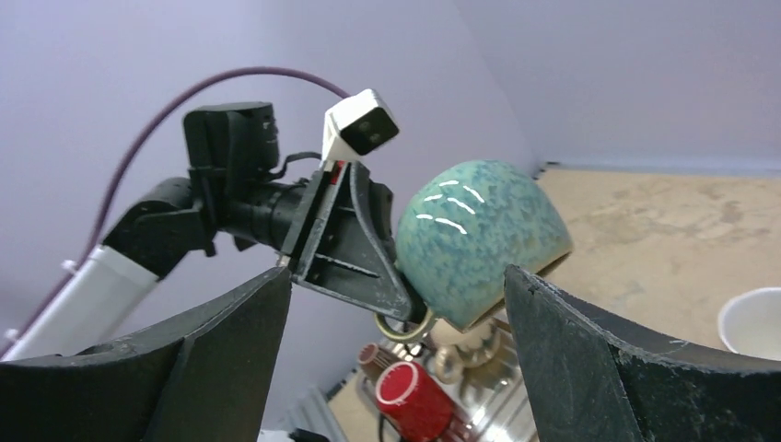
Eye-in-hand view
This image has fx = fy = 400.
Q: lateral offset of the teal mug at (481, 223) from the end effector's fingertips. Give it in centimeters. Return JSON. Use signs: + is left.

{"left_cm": -5.1}

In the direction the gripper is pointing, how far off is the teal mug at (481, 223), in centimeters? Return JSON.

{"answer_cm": 8.1}

